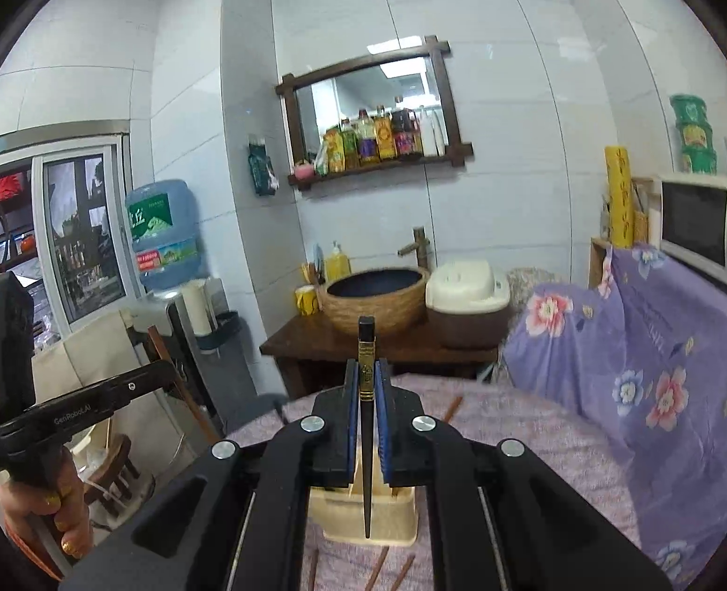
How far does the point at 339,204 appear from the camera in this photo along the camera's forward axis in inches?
47.75

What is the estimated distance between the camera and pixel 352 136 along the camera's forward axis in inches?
40.23

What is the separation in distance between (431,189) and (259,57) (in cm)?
101.3

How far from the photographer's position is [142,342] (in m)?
0.915

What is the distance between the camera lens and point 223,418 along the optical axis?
975 millimetres

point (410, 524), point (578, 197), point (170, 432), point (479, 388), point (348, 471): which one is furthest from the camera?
point (170, 432)

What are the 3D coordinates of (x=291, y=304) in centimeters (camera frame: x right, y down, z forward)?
(-31.1, 3.7, 121.5)

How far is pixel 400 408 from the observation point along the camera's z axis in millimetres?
86

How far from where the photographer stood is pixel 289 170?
1.207 meters

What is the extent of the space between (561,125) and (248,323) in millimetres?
1501

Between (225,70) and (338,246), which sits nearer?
(225,70)

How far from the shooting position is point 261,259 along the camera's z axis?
1.040m

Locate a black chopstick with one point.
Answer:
(365, 348)

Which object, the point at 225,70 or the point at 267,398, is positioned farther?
the point at 267,398

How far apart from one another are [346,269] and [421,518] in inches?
41.35

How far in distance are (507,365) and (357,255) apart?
0.793m

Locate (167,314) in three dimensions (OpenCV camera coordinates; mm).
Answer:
(-638, 62, 781)

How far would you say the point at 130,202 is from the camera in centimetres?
72.7

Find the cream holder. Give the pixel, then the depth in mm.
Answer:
(393, 512), 244 mm
